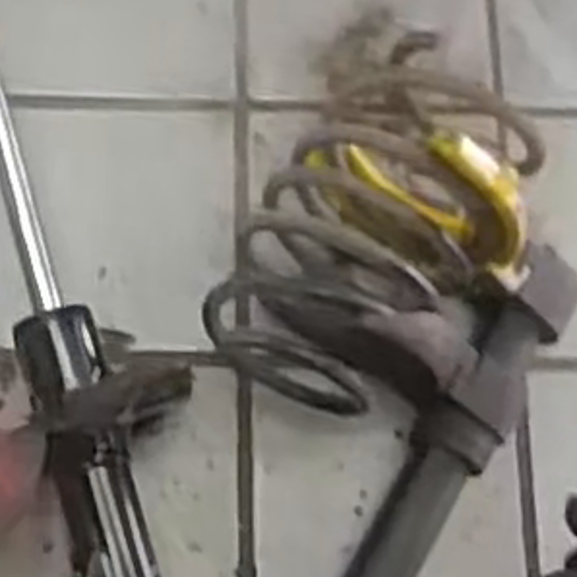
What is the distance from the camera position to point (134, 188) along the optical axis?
1.004 metres

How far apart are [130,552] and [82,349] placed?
0.459 feet

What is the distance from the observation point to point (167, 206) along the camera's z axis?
1008 mm

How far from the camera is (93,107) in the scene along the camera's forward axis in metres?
1.001

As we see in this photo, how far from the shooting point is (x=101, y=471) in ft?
2.841

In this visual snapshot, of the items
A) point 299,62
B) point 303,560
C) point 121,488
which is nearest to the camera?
point 121,488

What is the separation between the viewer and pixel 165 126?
3.307ft

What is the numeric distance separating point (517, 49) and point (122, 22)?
332mm

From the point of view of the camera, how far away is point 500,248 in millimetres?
924

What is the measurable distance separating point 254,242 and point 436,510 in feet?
0.765

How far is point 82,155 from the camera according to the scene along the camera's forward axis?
39.08 inches

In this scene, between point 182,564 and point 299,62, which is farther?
point 299,62

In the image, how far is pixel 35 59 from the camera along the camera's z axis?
3.514 feet

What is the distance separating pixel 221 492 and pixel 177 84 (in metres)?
0.343

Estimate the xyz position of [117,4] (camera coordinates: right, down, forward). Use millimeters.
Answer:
(-144, -238, 1103)

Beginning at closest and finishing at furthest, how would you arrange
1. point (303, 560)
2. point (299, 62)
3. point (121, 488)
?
1. point (121, 488)
2. point (303, 560)
3. point (299, 62)

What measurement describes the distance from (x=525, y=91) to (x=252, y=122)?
9.52 inches

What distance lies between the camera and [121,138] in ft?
3.263

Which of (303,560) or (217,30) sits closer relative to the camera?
(303,560)

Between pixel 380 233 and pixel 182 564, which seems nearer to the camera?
pixel 182 564

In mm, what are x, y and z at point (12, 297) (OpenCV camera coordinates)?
(-211, 7, 999)

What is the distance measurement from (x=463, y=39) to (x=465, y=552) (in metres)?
0.421

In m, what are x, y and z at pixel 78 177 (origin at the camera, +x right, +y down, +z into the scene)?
(-0.160, -0.085, 0.996)
